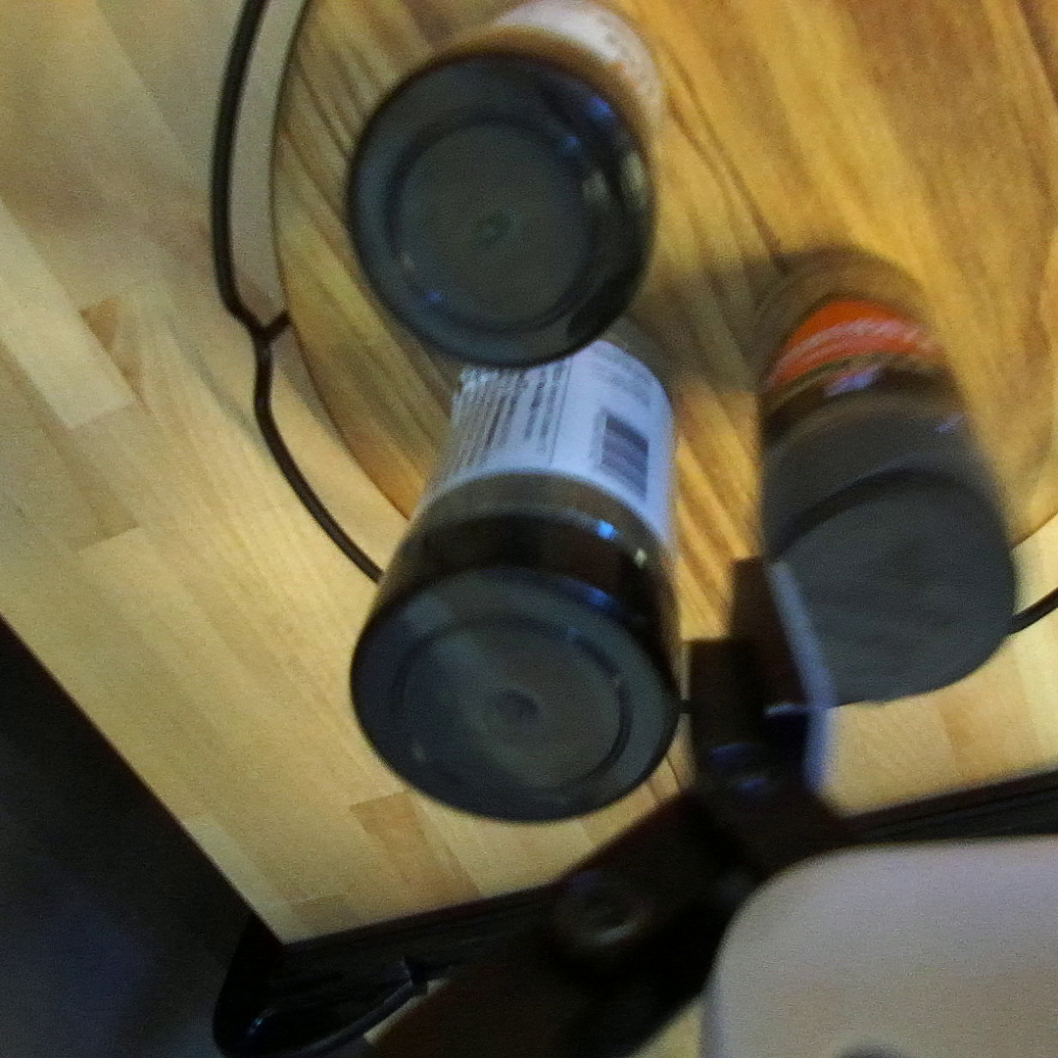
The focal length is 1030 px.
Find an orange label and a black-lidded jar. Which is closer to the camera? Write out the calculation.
Orange label: pixel (854, 328), depth: about 21.0 cm
Black-lidded jar: pixel (514, 648), depth: about 16.4 cm
Compare the depths: 16.4 < 21.0
Closer: black-lidded jar
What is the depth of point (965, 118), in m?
0.230
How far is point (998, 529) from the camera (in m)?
0.167
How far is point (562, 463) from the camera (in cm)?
18.5
